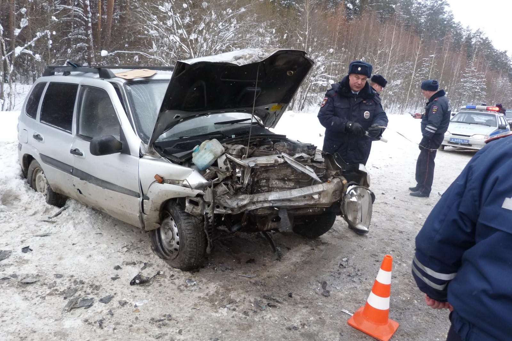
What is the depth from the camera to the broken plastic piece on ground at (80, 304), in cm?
287.1
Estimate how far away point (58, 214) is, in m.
4.54
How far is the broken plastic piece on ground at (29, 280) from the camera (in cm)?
314.5
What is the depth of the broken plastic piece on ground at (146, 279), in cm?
321.9
